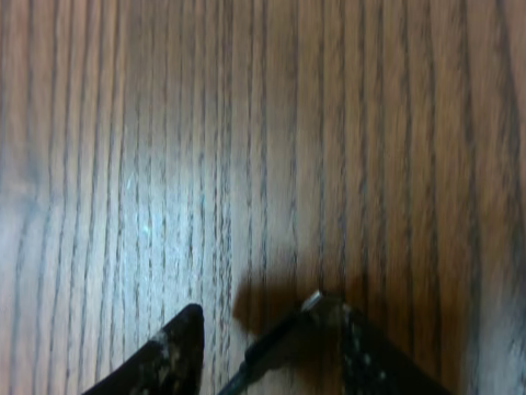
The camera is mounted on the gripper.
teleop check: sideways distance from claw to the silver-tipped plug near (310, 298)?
Maybe 11 mm to the right.
